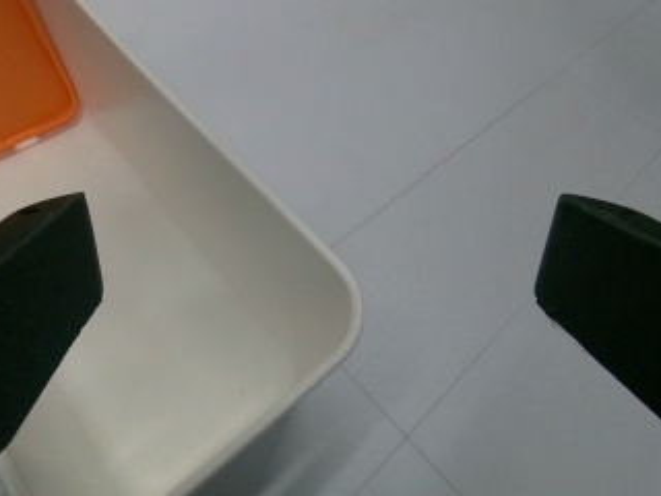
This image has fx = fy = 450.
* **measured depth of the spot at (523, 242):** 27.5 cm
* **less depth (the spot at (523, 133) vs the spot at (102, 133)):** the spot at (102, 133)
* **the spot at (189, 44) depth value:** 31.3 cm
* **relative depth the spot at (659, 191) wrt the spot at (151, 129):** 13.5 cm
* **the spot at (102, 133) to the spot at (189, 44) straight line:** 10.5 cm
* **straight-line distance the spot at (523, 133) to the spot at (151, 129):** 25.5 cm
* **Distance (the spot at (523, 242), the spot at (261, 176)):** 16.0 cm
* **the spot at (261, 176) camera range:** 26.5 cm
